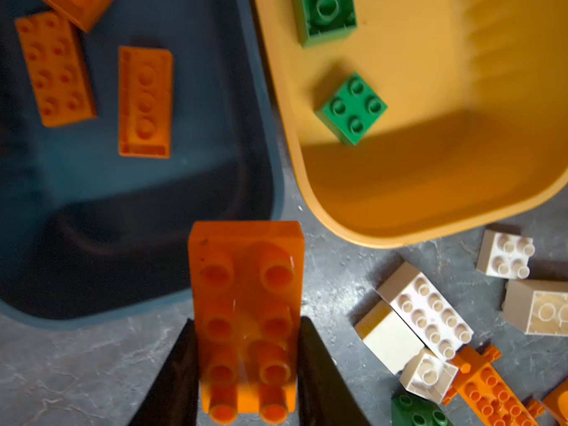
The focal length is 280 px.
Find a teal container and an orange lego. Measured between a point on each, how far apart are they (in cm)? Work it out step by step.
Teal container: at (110, 204), depth ~ 19.8 cm
Orange lego: at (245, 273), depth ~ 7.6 cm
Gap in the image plane ~ 9.6 cm
Depth gap = 19.8 - 7.6 = 12.2 cm
Straight-line distance = sqrt(gap in the image plane**2 + depth gap**2) = sqrt(9.6**2 + 12.2**2) = 15.5 cm
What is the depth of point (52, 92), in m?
0.179
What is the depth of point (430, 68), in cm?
20.1
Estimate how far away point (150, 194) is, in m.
0.199
